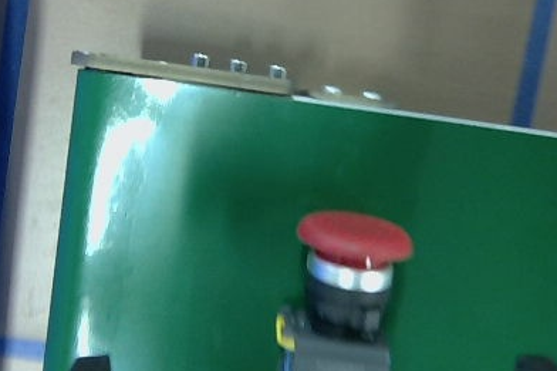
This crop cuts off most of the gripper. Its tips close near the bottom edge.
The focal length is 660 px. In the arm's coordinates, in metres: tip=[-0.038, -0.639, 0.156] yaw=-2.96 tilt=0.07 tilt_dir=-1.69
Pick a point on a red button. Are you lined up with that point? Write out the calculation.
Red button: at (351, 239)
Going straight down, the gripper lands at: (298, 276)
Gap right in the image ≈ 0.018 m
Gap up in the image ≈ 0.016 m
Image right, in the arm's axes = (cos(yaw), sin(yaw)) = (cos(-2.96), sin(-2.96)) = (-0.984, -0.181)
Image up, in the arm's axes = (-sin(yaw), cos(yaw)) = (0.181, -0.984)
Move = gap right × image right + gap up × image up = 0.018 × (-0.984, -0.181) + 0.016 × (0.181, -0.984) = (-0.015, -0.019) m
New position = tip + move = (-0.038, -0.639) + (-0.015, -0.019) = (-0.053, -0.658) m
Distance to move = √((-0.015)² + (-0.019)²) = 0.024 m
Lined up (within 0.02 m)? 0.024 ≥ 0.02, so no
